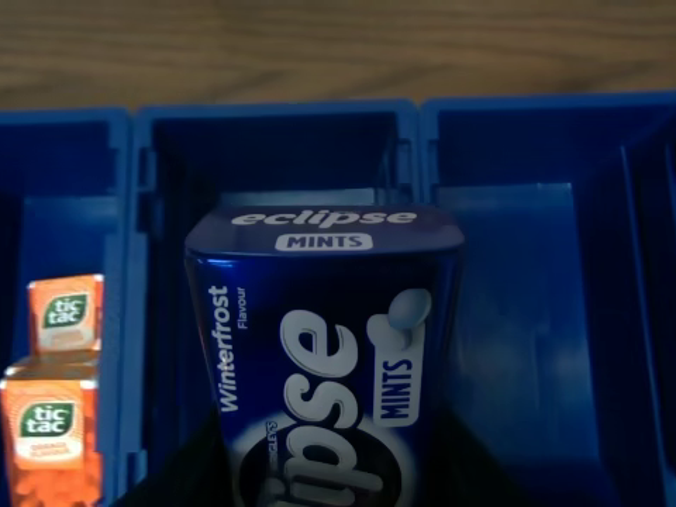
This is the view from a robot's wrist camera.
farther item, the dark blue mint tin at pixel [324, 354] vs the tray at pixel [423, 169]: tray
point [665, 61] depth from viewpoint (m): 0.251
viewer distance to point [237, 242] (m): 0.064
